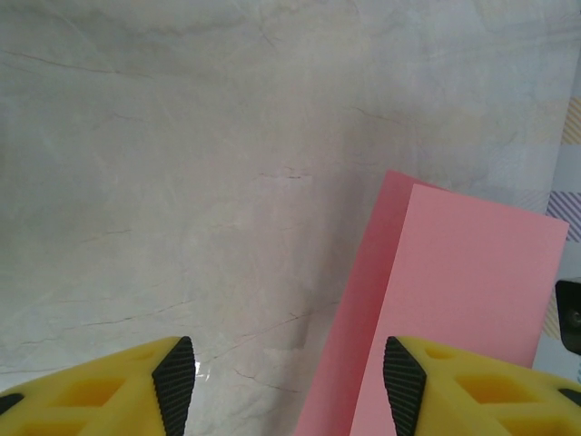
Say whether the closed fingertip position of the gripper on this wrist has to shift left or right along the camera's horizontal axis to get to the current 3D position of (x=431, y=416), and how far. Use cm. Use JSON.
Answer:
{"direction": "right", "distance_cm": 2.6}

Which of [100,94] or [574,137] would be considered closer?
[100,94]

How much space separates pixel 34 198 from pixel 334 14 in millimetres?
167

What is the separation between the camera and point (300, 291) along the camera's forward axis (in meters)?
0.204

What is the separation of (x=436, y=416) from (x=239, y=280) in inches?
4.70

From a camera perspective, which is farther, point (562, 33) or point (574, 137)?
point (574, 137)

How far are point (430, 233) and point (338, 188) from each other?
2.46 inches

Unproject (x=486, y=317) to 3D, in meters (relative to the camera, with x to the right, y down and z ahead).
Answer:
(0.101, 0.049, 0.177)

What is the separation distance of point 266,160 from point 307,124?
0.033 meters

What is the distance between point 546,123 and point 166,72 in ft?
1.907

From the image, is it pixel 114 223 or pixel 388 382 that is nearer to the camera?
pixel 388 382

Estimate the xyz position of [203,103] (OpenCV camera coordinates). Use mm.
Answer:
(-34, -48, 146)

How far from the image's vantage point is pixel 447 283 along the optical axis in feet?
0.572

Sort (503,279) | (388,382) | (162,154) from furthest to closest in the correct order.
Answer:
(503,279) → (162,154) → (388,382)

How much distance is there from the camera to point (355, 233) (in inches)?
9.12

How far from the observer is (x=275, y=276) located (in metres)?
0.188

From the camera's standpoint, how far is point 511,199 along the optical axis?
0.456 metres

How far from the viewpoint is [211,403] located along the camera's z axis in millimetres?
171

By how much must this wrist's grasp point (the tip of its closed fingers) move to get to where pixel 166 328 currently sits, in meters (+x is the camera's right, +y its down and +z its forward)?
(-0.051, 0.011, 0.057)

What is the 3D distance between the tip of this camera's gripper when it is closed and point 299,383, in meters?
0.138

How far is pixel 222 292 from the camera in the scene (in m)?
0.167

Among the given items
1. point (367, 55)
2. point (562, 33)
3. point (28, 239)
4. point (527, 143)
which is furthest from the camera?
point (562, 33)

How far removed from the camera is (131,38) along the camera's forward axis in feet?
0.406

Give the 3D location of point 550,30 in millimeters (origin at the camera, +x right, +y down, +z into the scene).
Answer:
(351, -249, 467)

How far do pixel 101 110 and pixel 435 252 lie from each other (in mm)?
155

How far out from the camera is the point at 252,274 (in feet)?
0.583

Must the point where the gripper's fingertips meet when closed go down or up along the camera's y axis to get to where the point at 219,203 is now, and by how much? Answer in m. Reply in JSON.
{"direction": "up", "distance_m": 0.042}
